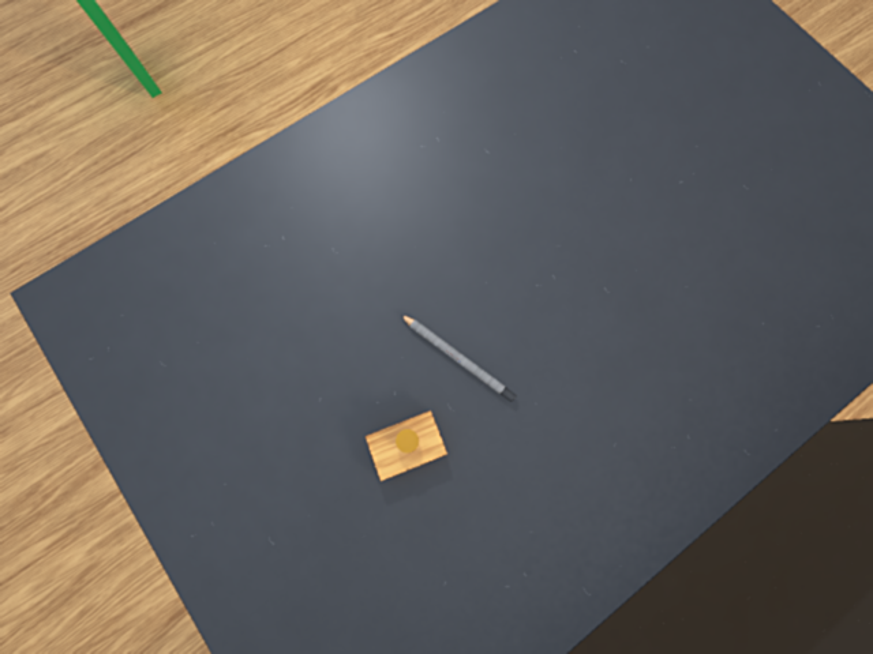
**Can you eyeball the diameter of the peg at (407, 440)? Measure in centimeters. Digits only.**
2.2

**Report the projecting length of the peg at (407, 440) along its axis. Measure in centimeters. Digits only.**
1.1

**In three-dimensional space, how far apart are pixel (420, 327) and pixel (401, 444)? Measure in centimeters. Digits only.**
12.4

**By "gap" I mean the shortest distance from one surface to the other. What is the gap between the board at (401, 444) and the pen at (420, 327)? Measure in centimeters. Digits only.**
5.8

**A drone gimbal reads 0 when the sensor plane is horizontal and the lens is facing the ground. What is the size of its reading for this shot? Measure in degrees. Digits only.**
14

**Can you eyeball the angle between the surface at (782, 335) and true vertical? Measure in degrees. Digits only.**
90

